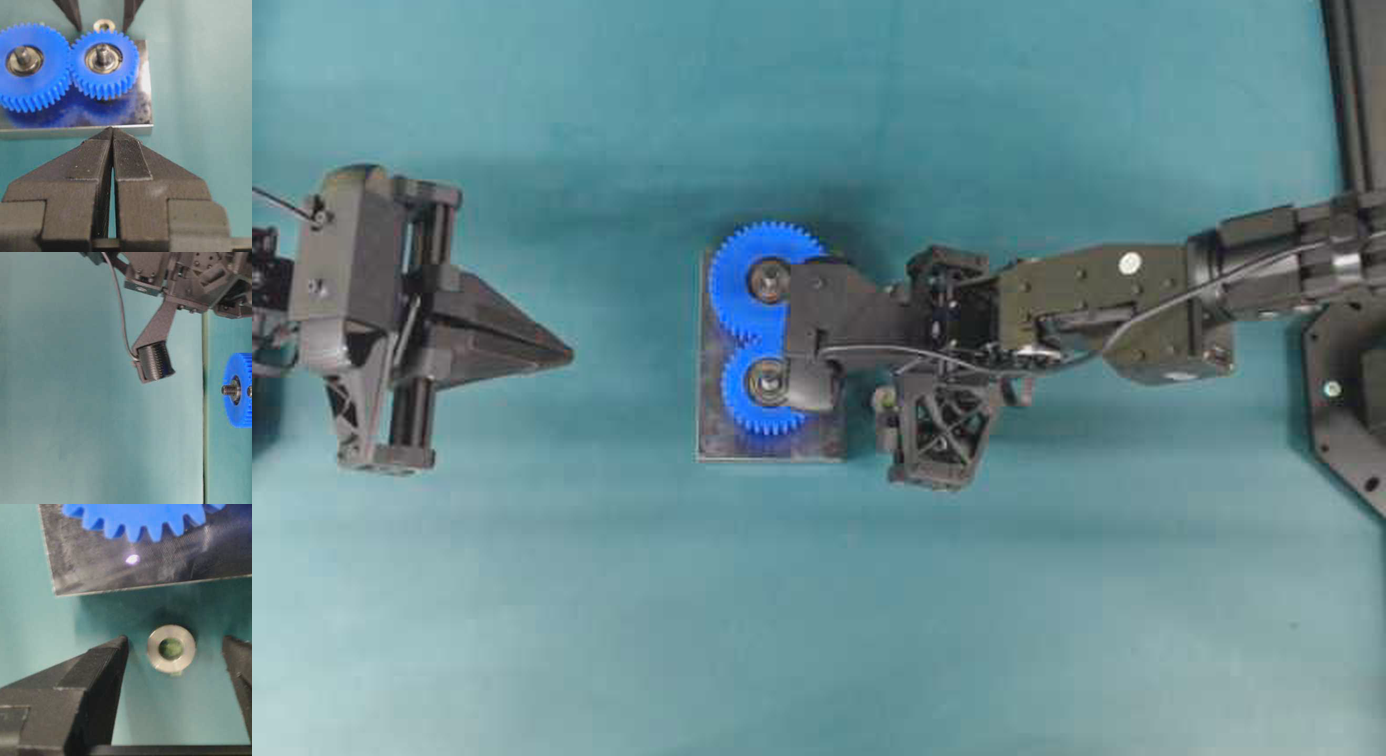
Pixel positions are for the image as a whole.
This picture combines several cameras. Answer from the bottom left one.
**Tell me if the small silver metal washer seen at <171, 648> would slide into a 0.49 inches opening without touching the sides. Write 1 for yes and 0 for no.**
0

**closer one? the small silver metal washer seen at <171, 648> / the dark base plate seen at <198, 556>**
dark base plate

